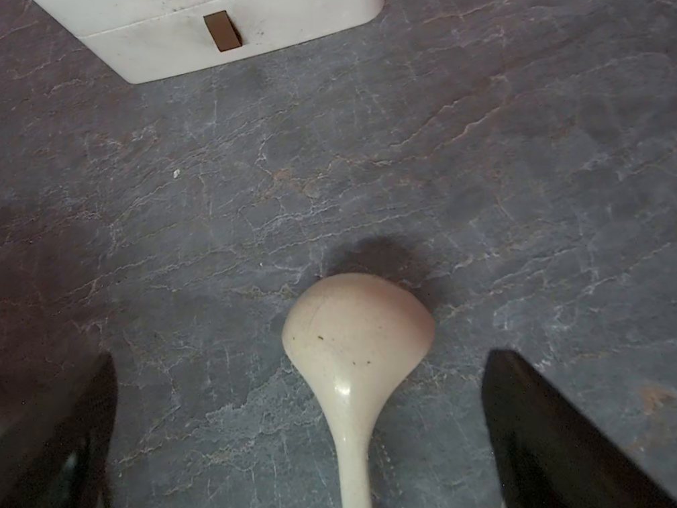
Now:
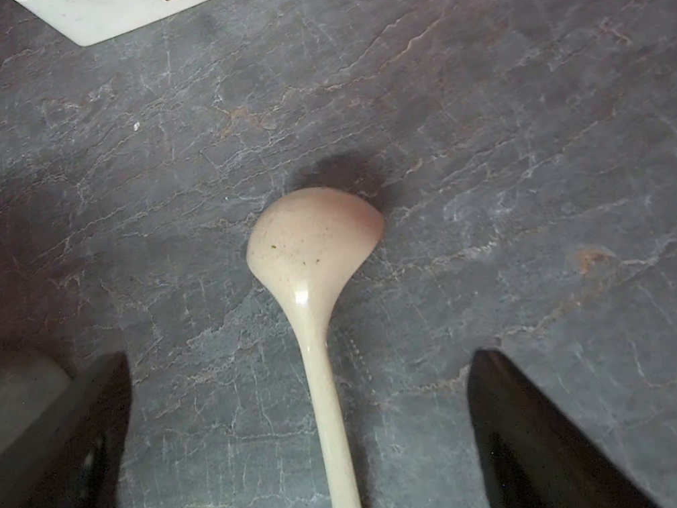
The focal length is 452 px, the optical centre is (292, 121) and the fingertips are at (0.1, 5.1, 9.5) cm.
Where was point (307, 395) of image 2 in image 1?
[330, 501]
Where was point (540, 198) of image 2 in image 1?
[602, 319]
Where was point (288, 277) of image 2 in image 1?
[332, 373]
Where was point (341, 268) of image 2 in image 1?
[391, 373]
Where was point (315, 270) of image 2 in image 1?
[365, 372]
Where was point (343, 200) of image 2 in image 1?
[393, 293]
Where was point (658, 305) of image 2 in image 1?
out of view
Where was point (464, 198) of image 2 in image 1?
[517, 306]
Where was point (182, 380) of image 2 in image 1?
[197, 457]
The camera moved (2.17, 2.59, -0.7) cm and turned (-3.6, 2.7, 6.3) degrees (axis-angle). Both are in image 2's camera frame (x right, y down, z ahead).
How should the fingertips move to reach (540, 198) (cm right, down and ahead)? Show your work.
Match in image 1: (602, 319)
Lens distortion: small, but non-square pixels can throw off triangulation
Estimated depth ≈ 28.3 cm
Right of the camera ≈ 15.5 cm
Down from the camera ≈ 4.5 cm
From the fingertips = (right, down, depth) - fingertips = (15.5, 4.5, 28.3) - (0.1, 5.1, 9.5) = (15.4, -0.6, 18.8) cm
Would the fingertips close on that exact spot? no
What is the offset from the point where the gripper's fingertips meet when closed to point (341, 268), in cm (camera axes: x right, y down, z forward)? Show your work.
Match in image 1: (391, 373)
Lens distortion: small, but non-square pixels can throw off triangulation
Estimated depth ≈ 25.5 cm
Right of the camera ≈ 2.7 cm
Down from the camera ≈ 7.7 cm
From the fingertips = (right, down, depth) - fingertips = (2.7, 7.7, 25.5) - (0.1, 5.1, 9.5) = (2.6, 2.6, 16.0) cm
Would the fingertips close on that exact spot? no
